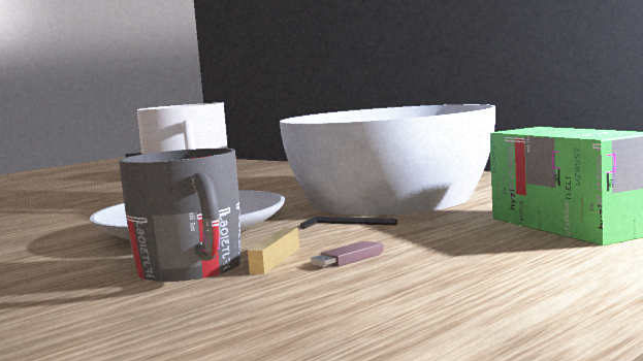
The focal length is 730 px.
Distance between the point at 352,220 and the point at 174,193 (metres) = 0.18 metres
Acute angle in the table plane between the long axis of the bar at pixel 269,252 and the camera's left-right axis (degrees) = 73 degrees
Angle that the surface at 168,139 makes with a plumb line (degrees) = 0 degrees
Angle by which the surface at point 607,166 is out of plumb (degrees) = 0 degrees
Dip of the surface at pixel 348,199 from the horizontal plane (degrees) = 63 degrees
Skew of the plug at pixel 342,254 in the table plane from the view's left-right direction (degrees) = 40 degrees
